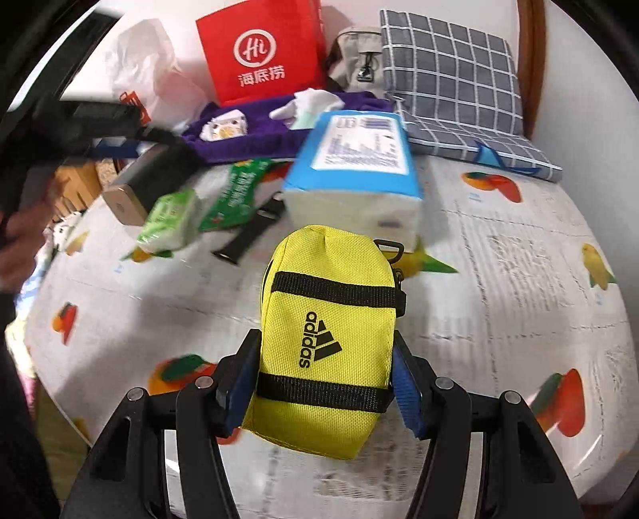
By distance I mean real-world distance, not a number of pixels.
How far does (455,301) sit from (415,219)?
0.203ft

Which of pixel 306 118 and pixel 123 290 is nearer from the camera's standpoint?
pixel 123 290

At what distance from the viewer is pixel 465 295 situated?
152 mm

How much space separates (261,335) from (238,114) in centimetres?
41.7

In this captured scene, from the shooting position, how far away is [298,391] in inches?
3.46

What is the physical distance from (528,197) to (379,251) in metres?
0.25

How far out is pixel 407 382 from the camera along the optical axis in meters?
0.08

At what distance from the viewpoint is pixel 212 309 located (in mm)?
166

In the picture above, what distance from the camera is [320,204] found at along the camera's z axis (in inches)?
6.08

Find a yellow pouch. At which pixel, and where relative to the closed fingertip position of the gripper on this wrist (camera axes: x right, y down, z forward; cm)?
(326, 339), offset (-0.1, -0.9, -3.1)

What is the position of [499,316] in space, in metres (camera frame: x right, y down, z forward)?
(0.122, 0.031, 0.138)

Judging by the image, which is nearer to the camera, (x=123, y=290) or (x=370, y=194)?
(x=370, y=194)

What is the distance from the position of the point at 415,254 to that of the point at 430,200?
0.07 metres

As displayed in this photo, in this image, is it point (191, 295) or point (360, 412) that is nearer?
point (360, 412)

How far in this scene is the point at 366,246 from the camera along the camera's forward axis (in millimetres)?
121

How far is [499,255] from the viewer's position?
0.17m

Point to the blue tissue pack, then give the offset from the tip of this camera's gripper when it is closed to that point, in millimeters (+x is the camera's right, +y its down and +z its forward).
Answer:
(356, 160), offset (21, -115, 30)

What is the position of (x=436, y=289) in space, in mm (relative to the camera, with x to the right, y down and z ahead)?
(77, 12, 157)

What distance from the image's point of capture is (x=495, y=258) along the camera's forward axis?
0.17 metres
